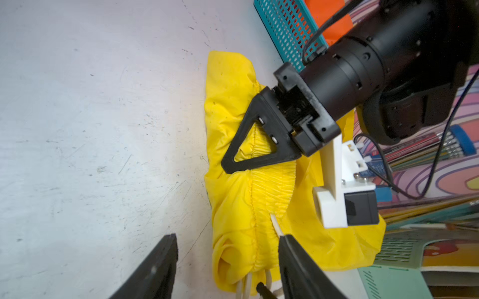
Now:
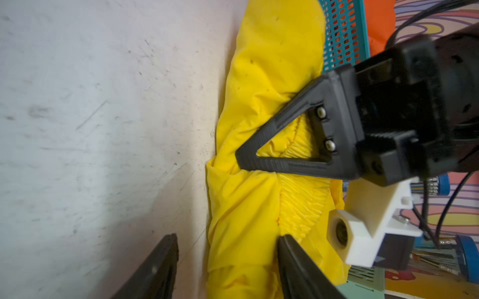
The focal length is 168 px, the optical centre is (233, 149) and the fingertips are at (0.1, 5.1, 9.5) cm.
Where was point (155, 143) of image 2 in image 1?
[162, 172]
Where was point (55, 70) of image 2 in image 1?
[105, 147]
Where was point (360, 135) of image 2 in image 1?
[288, 127]
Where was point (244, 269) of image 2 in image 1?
[227, 235]
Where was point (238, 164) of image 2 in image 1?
[224, 171]
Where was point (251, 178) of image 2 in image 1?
[229, 178]
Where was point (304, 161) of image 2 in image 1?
[265, 156]
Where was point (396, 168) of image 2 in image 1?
[308, 142]
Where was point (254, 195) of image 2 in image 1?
[231, 189]
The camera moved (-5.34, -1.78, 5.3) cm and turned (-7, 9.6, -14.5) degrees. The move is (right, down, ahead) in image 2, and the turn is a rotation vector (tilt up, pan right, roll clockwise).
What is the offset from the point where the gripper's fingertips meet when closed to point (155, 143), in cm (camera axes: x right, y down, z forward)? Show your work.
In image 1: (162, 172)
Lens distortion: small
Without the rotation = (162, 172) rotated by (7, -9.6, 14.5) degrees = (125, 129)
Parallax in x = 125 - 155 = -30 px
Pixels from centre = 125 - 233 = -108 px
Depth = (focal length · move right - pixels from centre · move ahead) / parallax = (168 · (-5.34) - (-108) · 5.3) / (-30) = (-897.12 - (-572.4)) / (-30) = -324.72 / (-30) = 10.8 cm
Right of the camera = (x - centre x) · depth / focal length = (155 - 233) · 10.8 / 168 = -5.0 cm
Down from the camera = (y - centre y) · depth / focal length = (143 - 149) · 10.8 / 168 = -0.4 cm
From the fingertips = (right, down, depth) - fingertips = (-5.0, -0.4, 10.8) - (0.1, 5.1, 9.5) = (-5.1, -5.5, 1.3) cm
Is that point where the fingertips would close? no
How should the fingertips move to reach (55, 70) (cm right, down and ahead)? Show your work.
In image 1: (105, 147)
Lens distortion: small, but non-square pixels can throw off triangulation
Estimated depth ≈ 7.8 cm
Right of the camera ≈ -8.4 cm
Down from the camera ≈ -3.4 cm
From the fingertips = (right, down, depth) - fingertips = (-8.4, -3.4, 7.8) - (0.1, 5.1, 9.5) = (-8.5, -8.5, -1.7) cm
Is that point where the fingertips would close? no
